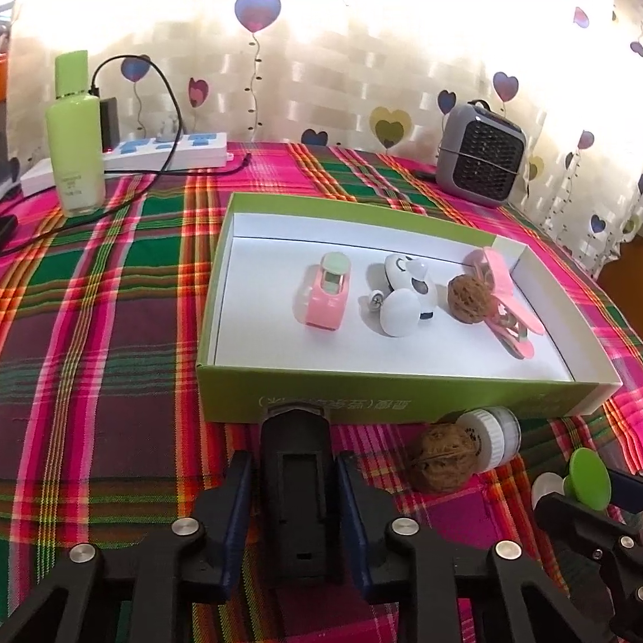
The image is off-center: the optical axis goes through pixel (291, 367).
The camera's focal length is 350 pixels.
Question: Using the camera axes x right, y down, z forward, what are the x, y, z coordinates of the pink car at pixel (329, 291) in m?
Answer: 0.018, -0.040, 0.167

